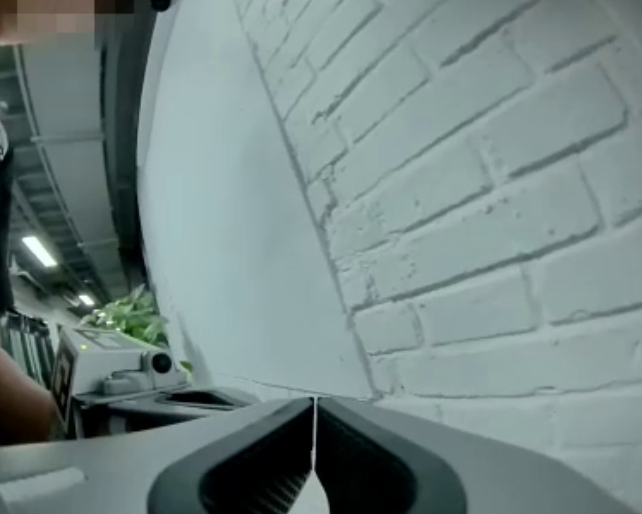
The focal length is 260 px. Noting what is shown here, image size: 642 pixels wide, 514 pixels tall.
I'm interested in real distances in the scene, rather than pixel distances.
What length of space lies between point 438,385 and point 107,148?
109.40 inches

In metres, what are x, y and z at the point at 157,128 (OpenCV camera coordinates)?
(-0.937, -0.754, 1.284)

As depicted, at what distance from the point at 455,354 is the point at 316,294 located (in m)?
0.219

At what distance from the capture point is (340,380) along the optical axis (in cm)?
38.0

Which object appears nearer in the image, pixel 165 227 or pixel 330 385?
pixel 330 385

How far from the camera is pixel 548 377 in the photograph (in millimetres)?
171

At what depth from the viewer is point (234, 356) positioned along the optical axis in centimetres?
74.7

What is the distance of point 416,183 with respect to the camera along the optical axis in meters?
0.254

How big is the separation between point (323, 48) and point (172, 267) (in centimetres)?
133.7

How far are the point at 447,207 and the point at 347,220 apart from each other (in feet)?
0.430

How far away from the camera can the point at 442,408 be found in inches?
9.94

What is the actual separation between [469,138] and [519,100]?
0.178 ft

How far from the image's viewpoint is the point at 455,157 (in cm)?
22.0

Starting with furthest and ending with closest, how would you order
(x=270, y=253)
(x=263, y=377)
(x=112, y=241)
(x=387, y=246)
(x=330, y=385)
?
(x=112, y=241), (x=263, y=377), (x=270, y=253), (x=330, y=385), (x=387, y=246)

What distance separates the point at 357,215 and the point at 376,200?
0.033 meters

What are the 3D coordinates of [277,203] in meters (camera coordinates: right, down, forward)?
(-0.076, -0.093, 0.447)

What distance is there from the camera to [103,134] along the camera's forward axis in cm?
169.5

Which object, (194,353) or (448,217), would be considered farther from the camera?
(194,353)

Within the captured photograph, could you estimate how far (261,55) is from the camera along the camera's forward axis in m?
0.429

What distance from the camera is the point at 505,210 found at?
0.635 ft

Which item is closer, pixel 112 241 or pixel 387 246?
pixel 387 246

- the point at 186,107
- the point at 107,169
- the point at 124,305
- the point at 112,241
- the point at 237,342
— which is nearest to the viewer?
the point at 237,342

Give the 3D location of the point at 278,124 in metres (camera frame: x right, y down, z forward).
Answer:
(-0.071, -0.224, 0.414)
